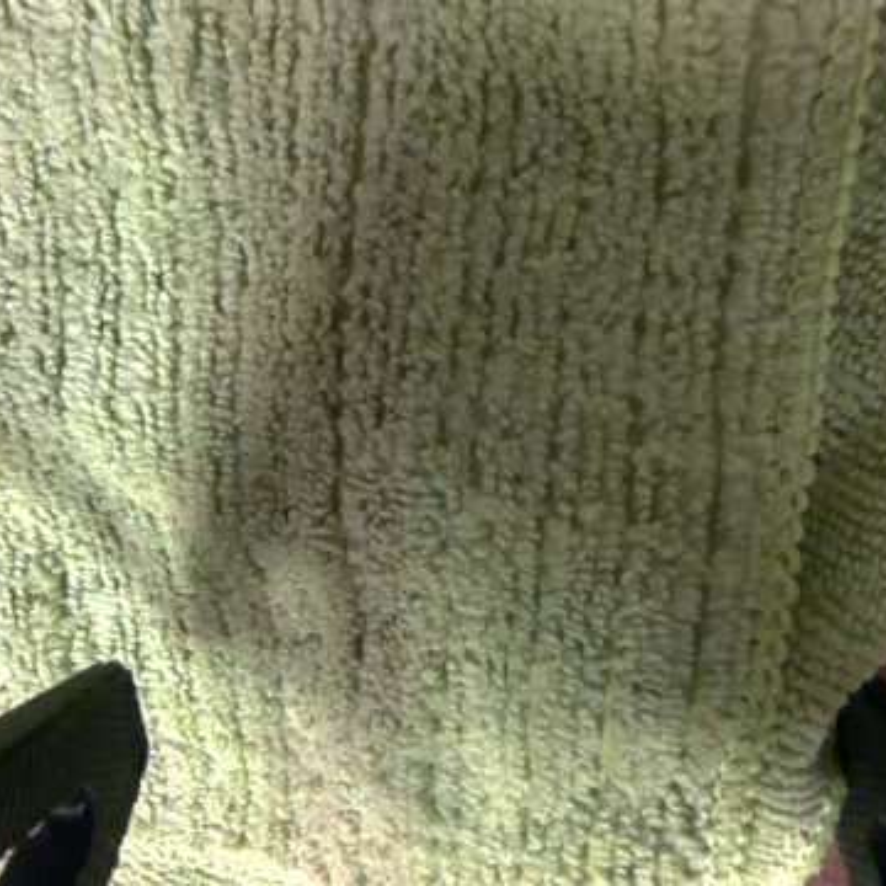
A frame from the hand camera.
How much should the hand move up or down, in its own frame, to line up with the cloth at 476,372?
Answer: Move 41 millimetres up.
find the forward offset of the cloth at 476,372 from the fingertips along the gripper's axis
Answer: I'd say 12 millimetres.
